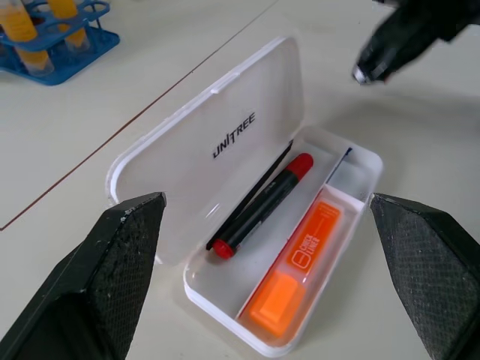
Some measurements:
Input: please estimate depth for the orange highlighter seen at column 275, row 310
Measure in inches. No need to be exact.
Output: 7
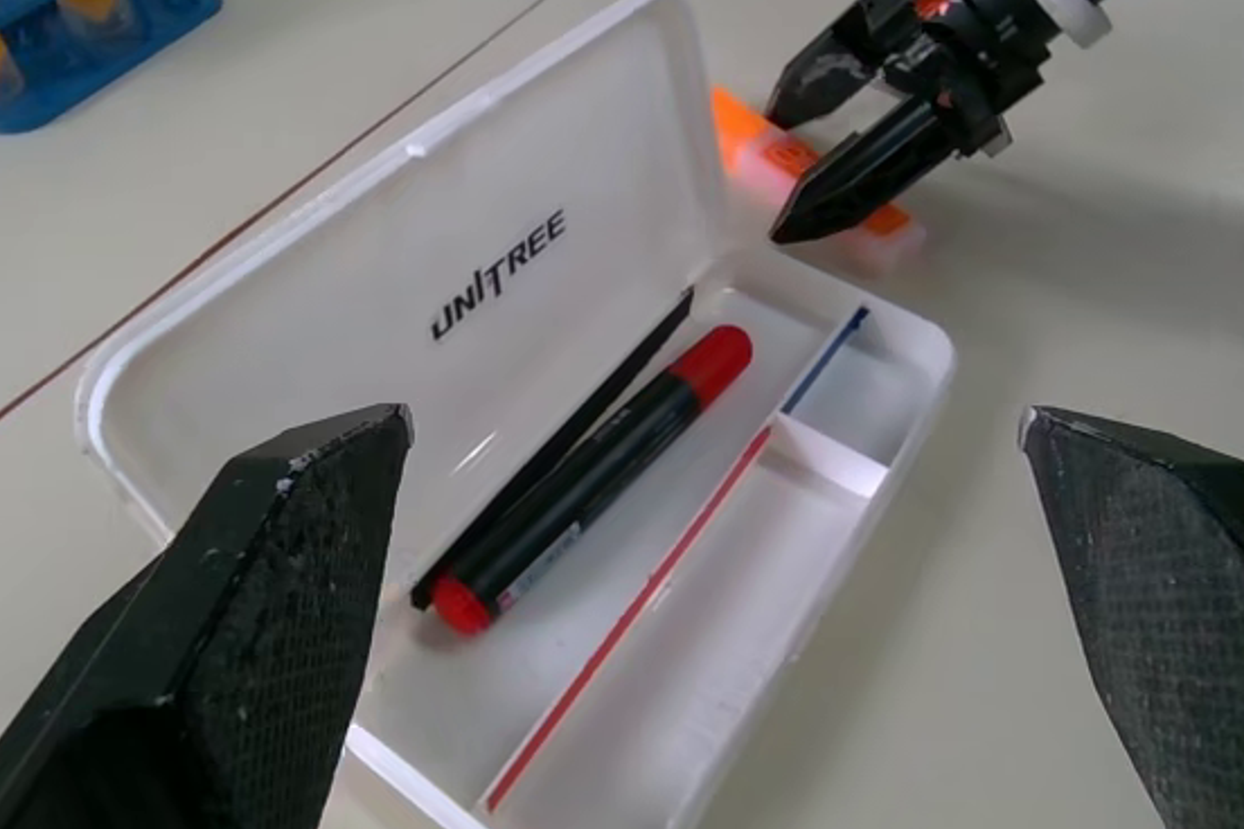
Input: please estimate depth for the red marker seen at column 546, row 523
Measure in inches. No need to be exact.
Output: 9
